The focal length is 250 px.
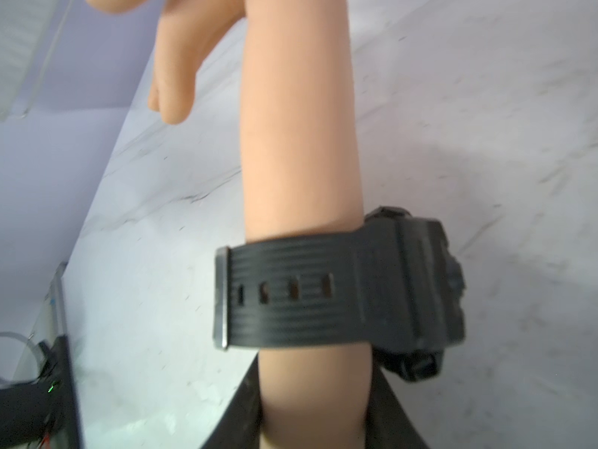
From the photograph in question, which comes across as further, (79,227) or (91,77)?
(79,227)

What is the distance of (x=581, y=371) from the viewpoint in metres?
0.075

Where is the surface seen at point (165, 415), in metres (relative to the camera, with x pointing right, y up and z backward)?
(-0.103, -0.139, -0.204)

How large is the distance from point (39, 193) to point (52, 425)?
1.285ft

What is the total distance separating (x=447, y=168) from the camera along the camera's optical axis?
0.365 ft

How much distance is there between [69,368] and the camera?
36.1cm

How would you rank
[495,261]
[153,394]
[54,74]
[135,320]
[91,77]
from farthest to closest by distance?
1. [91,77]
2. [54,74]
3. [135,320]
4. [153,394]
5. [495,261]

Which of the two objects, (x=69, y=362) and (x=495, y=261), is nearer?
(x=495, y=261)

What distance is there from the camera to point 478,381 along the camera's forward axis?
0.090 m

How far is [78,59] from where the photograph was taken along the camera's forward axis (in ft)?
1.566

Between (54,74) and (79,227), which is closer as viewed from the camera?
(54,74)

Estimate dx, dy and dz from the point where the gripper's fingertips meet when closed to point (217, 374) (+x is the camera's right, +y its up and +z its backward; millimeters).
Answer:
(-61, -47, -82)

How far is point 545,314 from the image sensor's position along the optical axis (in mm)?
83

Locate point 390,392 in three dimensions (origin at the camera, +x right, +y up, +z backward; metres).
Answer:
(0.026, -0.044, -0.071)

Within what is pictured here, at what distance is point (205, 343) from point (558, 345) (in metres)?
0.198

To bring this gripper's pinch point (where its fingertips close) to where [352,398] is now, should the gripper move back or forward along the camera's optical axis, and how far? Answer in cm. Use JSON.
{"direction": "back", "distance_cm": 3.3}

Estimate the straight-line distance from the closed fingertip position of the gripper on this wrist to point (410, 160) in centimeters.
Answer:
9.8

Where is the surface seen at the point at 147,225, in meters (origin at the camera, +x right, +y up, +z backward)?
(-0.182, -0.001, -0.313)

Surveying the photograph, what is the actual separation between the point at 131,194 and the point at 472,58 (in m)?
0.419

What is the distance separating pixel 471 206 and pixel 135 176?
1.397ft

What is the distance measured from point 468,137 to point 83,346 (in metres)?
0.483

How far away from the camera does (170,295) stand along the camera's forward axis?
9.50 inches

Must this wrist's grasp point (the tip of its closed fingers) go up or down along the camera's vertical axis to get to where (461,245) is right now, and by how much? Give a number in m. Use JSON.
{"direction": "up", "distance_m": 0.041}

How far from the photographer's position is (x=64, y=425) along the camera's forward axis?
306mm

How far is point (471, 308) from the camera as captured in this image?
9.6 cm

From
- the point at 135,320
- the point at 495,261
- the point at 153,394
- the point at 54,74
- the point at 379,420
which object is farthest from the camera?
the point at 54,74

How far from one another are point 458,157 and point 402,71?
0.060 metres
